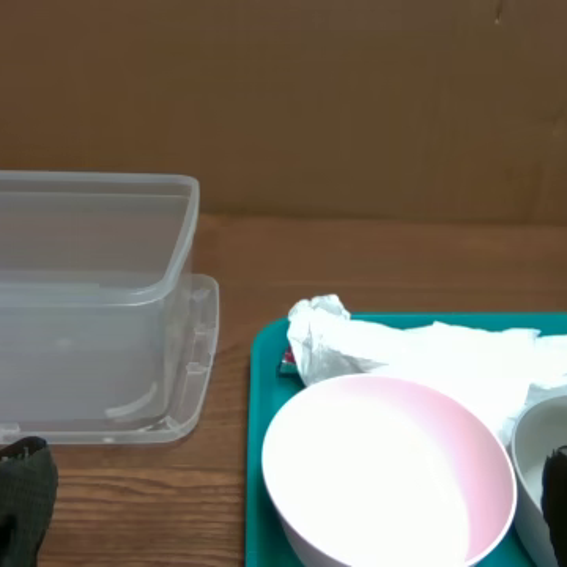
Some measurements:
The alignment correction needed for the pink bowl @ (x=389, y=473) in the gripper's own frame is 4.9 centimetres right and 14.8 centimetres down.
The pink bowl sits 28.5 centimetres from the camera.
